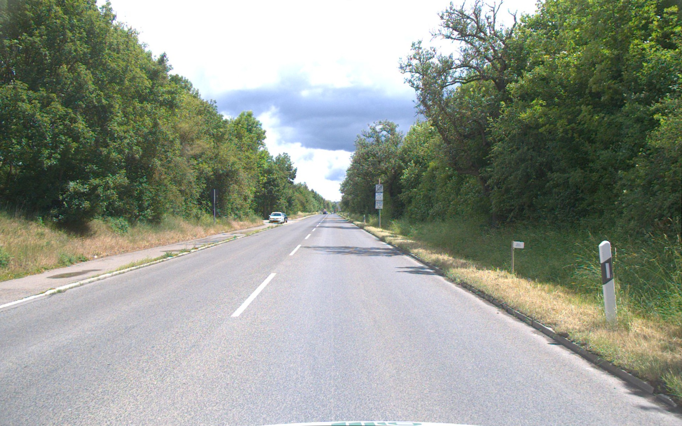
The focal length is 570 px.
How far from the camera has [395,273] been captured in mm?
14222

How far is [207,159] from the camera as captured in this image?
1670 inches

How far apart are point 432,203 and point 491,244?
21640mm

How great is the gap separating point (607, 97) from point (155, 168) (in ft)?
75.4

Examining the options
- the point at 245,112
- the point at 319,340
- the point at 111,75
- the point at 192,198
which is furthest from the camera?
the point at 245,112

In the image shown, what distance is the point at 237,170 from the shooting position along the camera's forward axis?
4904 centimetres

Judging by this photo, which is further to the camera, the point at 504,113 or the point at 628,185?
the point at 504,113

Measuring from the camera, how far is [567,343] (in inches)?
270

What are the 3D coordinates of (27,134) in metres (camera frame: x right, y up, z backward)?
(-10.51, 2.38, -18.87)

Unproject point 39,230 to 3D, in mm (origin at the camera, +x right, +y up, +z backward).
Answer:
(-10062, -671, -18789)

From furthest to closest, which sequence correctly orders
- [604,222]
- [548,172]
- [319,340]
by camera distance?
[548,172]
[604,222]
[319,340]

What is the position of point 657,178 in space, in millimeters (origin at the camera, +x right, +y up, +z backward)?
(7021, 676, -12958)

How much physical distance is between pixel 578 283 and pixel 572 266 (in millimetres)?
652

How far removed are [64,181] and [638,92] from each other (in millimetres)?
20153

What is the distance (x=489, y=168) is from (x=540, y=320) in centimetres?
1416

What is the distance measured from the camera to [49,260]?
54.2ft

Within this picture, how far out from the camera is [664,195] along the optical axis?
1166 cm

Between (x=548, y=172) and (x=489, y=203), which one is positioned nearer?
(x=548, y=172)

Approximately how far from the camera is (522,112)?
18.7m

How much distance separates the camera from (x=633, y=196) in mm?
13045

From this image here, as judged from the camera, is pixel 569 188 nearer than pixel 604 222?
No

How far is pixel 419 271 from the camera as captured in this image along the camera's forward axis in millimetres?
14754

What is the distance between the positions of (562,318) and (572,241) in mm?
9890
